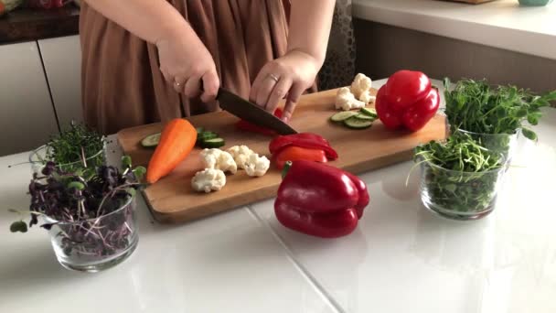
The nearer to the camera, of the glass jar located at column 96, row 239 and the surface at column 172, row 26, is the glass jar located at column 96, row 239.
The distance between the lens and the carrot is 97.4 cm.
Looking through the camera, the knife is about 106.2 cm away.
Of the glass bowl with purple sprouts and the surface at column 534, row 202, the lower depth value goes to the glass bowl with purple sprouts.
